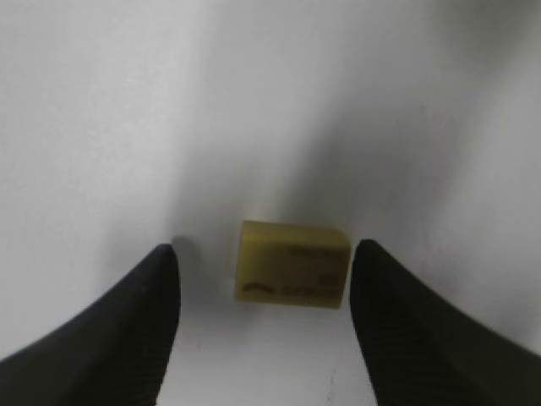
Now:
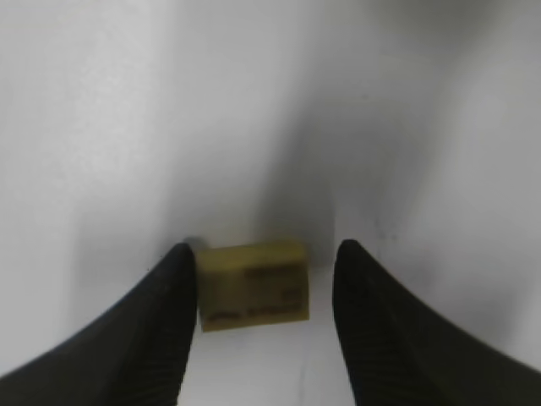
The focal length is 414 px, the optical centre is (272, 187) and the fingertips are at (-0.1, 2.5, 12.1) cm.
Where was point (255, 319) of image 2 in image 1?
[290, 298]
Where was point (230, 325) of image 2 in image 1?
[265, 298]
